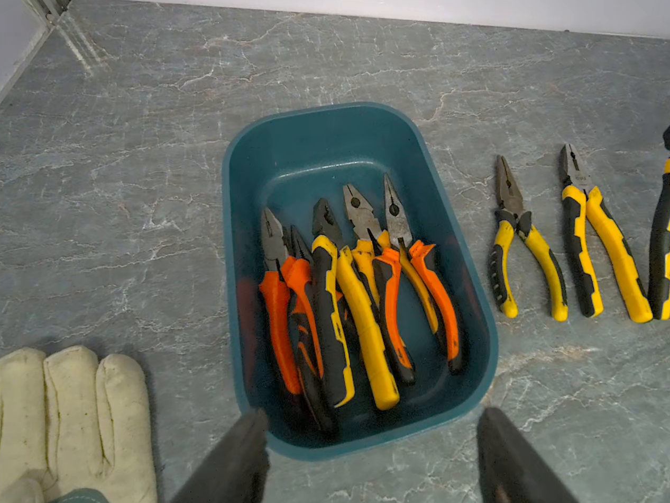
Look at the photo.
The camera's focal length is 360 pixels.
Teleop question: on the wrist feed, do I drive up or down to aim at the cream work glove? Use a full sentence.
To point straight at the cream work glove, the robot's hand shifts in its camera picture down.
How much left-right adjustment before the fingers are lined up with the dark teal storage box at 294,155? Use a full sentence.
The left/right displacement of the dark teal storage box relative to the tool tip is 6.6cm to the left.
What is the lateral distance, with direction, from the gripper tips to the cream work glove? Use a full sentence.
Centering the tool tip on the cream work glove calls for a sideways translation of 21.3cm to the left.
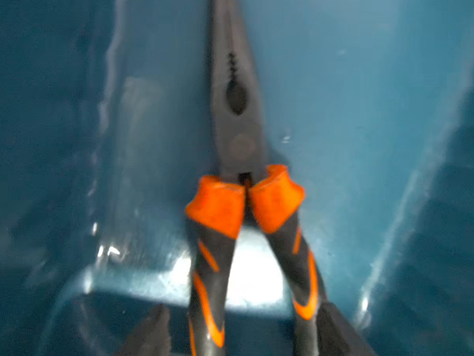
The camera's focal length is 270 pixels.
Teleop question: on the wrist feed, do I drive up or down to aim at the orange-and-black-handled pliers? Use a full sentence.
To point straight at the orange-and-black-handled pliers, the robot's hand shifts in its camera picture up.
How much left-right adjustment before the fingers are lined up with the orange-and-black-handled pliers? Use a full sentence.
The left/right displacement of the orange-and-black-handled pliers relative to the tool tip is 0.4cm to the right.
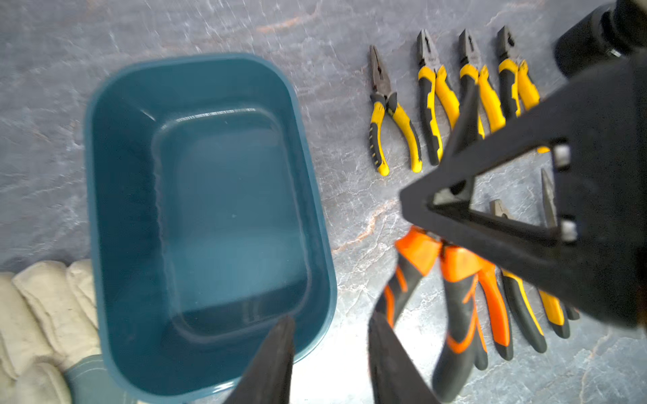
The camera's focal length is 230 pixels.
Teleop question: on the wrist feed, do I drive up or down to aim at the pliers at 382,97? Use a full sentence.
To point straight at the pliers at 382,97, the robot's hand shifts in its camera picture up.
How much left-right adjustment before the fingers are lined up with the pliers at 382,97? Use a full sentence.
The left/right displacement of the pliers at 382,97 relative to the tool tip is 6.8cm to the right.
